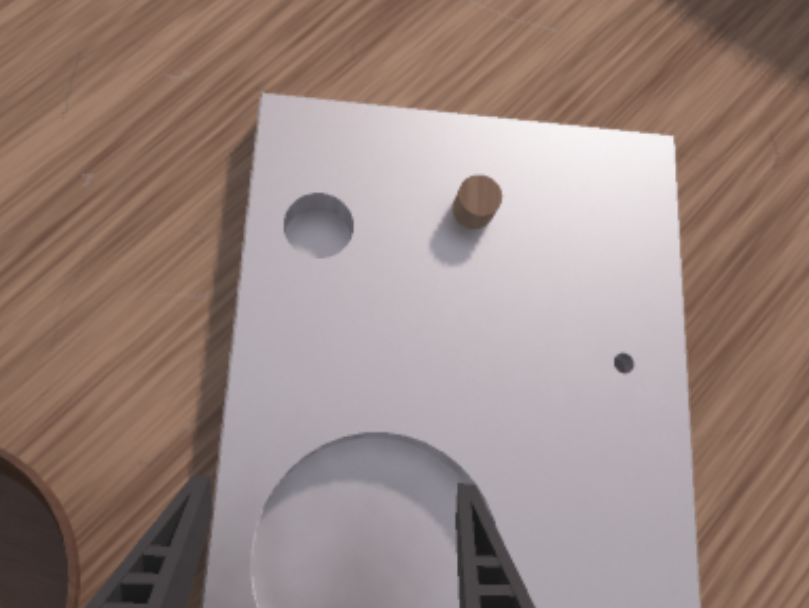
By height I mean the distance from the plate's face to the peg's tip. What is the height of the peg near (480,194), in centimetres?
0.7 centimetres.
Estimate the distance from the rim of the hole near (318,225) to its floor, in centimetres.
0.8 centimetres.
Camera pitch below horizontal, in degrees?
72 degrees.
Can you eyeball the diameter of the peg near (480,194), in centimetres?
0.9 centimetres.
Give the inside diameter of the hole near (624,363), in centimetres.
0.4 centimetres.
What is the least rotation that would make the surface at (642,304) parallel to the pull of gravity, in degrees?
90 degrees.
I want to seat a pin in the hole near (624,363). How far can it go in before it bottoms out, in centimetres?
0.5 centimetres.
